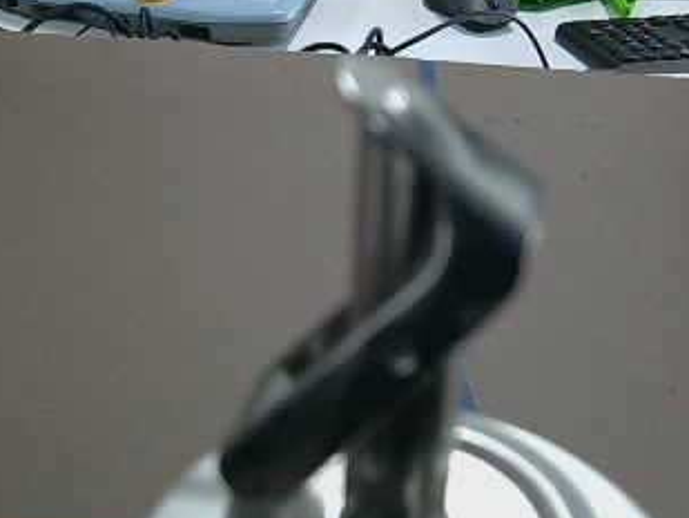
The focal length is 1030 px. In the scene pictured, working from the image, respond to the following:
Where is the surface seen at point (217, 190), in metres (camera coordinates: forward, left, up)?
(0.495, 0.061, 0.033)

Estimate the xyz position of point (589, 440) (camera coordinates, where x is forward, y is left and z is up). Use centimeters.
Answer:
(37.4, -8.7, -6.5)

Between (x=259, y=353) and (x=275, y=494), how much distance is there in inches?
9.06

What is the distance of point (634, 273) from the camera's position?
1.536 feet

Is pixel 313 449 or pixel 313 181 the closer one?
pixel 313 449

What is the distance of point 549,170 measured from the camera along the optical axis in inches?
21.33

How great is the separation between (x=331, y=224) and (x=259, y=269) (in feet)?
0.169

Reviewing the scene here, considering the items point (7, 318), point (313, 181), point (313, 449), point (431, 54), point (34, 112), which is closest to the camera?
point (313, 449)

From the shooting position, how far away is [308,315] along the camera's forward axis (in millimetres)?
419

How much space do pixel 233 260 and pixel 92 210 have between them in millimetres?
75

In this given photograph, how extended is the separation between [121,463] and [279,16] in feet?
1.984

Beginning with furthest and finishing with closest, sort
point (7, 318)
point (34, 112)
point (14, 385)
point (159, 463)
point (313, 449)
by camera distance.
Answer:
point (34, 112) → point (7, 318) → point (14, 385) → point (159, 463) → point (313, 449)

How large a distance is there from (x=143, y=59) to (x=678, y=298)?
0.338 metres

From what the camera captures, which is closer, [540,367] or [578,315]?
[540,367]

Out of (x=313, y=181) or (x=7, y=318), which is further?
(x=313, y=181)

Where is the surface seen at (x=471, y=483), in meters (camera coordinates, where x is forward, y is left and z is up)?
(0.190, -0.023, -0.041)

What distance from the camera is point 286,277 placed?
0.440 meters

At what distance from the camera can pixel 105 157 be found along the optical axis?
0.512m

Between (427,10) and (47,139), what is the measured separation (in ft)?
1.838

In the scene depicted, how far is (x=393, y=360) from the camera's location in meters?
0.154

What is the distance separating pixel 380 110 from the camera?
6.03 inches

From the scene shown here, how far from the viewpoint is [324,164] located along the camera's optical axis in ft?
1.724

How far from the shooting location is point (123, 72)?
1.959ft
